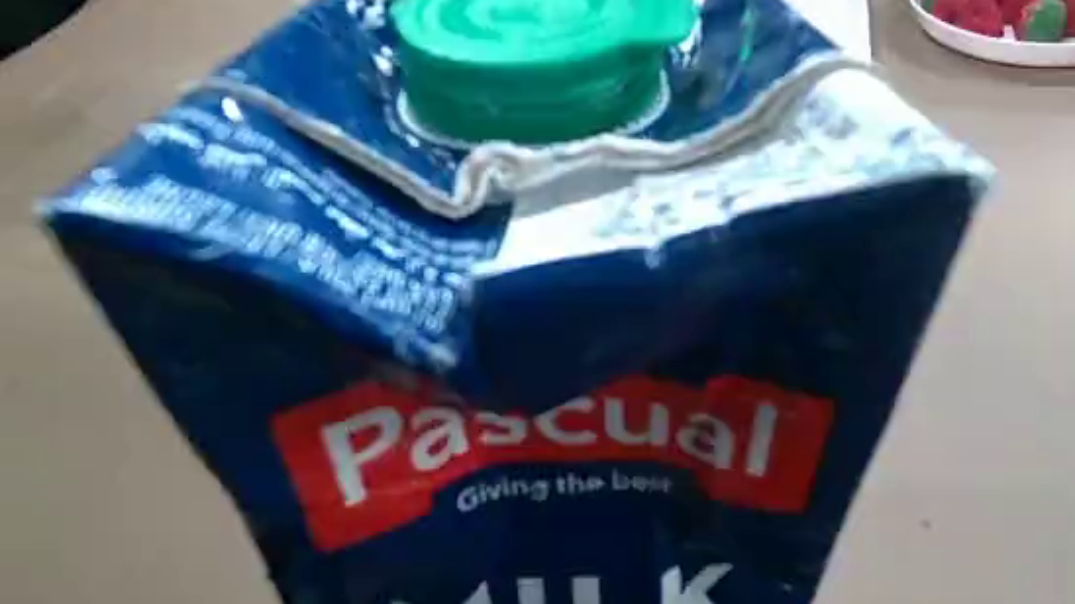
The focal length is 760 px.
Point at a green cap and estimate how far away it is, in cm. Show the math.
Location: (530, 53)
Endpoints: (399, 53), (665, 53)
Size in pixels = 665 - 399 = 266 px
Real size ≈ 2.8 cm
Distance from the camera = focal length * real size / size in pixels = 760 * 2.8 / 266 = 8.0 cm
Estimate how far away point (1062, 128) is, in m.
0.446
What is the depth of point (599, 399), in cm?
7.3
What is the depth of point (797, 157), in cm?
6.4
